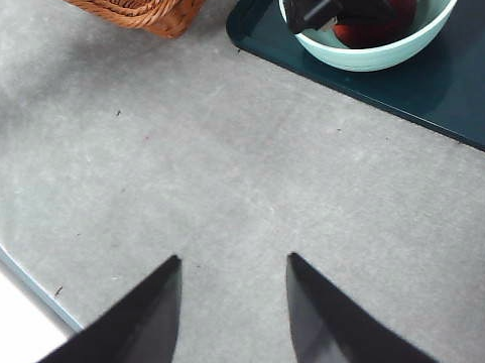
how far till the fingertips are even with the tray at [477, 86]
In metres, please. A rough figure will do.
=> Roughly 0.20 metres.
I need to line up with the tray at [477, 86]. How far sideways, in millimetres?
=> For the tray at [477, 86]: 167 millimetres to the right.
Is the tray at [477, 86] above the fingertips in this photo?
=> Yes.
